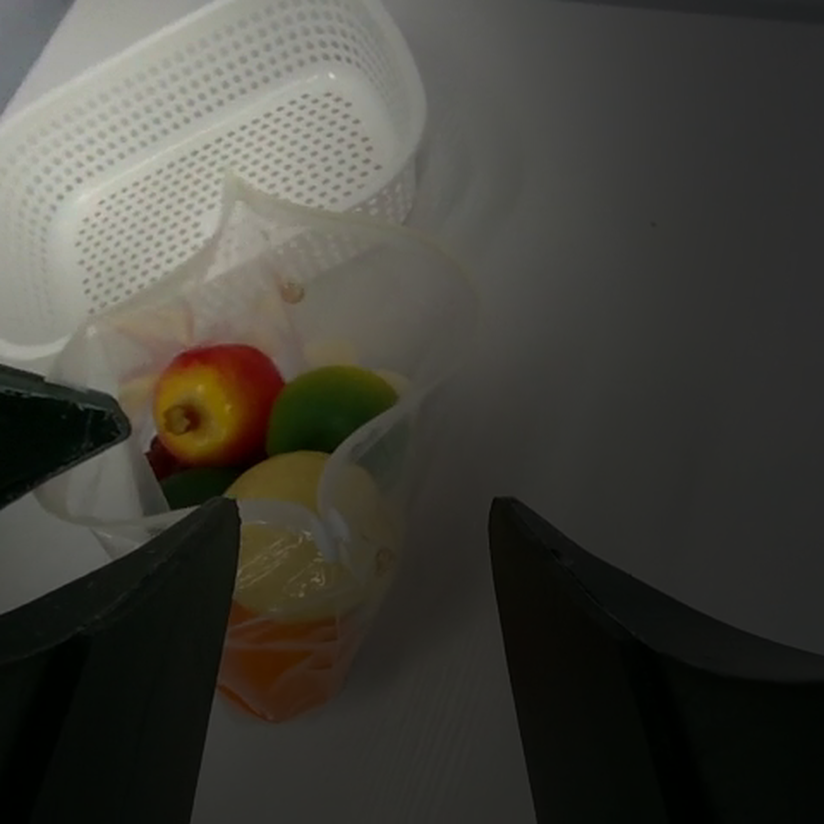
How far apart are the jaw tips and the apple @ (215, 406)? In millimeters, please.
About 201 millimeters.
